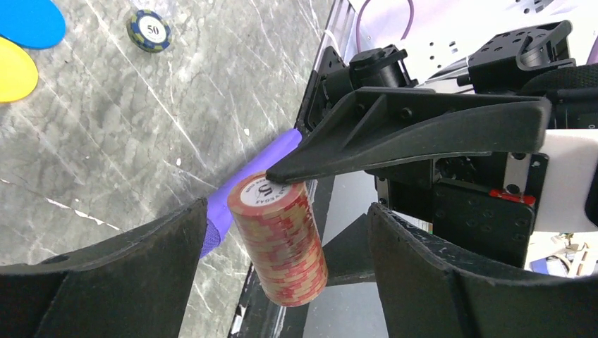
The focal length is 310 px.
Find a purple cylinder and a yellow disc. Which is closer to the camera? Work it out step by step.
Purple cylinder: at (214, 236), depth ≈ 28.2 cm
Yellow disc: at (17, 66), depth ≈ 22.5 cm
Comparison: 22.5 < 28.2
Answer: yellow disc
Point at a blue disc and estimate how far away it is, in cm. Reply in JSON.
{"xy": [32, 19], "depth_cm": 23.6}
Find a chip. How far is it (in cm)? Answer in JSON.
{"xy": [148, 28], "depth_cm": 30.0}
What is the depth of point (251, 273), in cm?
36.4
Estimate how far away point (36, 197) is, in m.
0.225
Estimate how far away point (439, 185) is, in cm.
17.7
